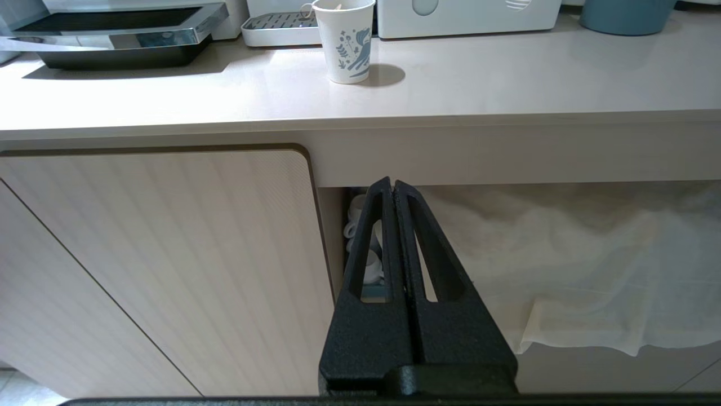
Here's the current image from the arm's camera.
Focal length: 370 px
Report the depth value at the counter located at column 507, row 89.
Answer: 43.9cm
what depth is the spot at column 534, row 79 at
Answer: 45.4cm
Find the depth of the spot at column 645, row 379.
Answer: 87.2cm
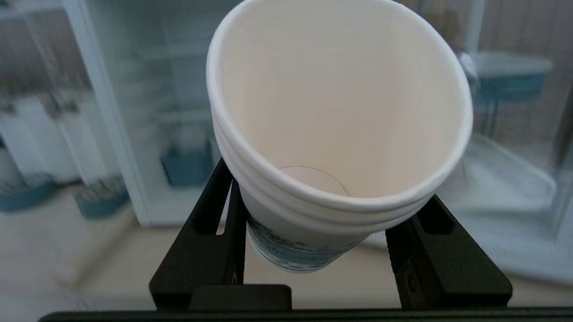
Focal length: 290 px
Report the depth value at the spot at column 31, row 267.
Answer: 50.9cm
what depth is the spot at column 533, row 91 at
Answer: 50.2cm
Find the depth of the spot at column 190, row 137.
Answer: 58.7cm
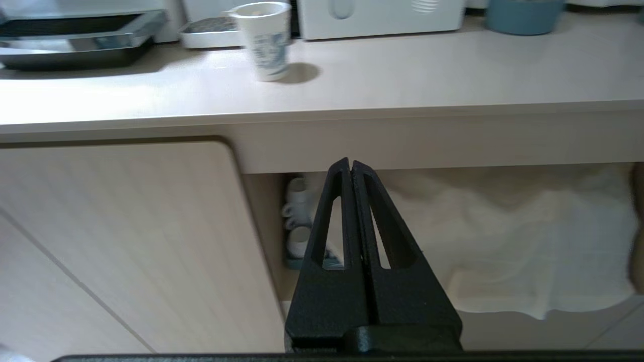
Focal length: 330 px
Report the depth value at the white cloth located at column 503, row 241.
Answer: 69.3cm
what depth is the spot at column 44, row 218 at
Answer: 54.2cm
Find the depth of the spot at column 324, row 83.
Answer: 45.3cm
